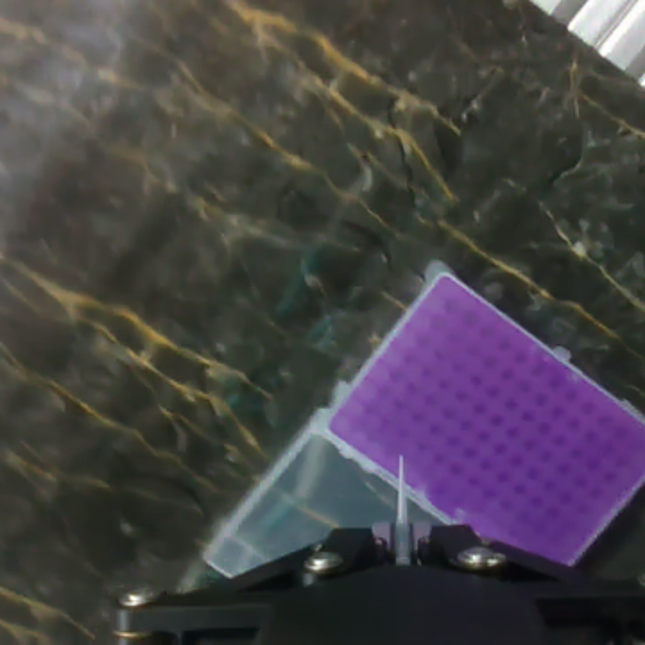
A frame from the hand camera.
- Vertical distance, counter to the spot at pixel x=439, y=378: 4.4 centimetres.
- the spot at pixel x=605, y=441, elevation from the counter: 4.4 centimetres.
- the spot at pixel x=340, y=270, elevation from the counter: 0.0 centimetres.
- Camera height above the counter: 35.8 centimetres.
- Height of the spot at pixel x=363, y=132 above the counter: 0.0 centimetres.
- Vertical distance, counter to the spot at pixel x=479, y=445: 4.4 centimetres.
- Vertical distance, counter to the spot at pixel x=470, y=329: 4.5 centimetres.
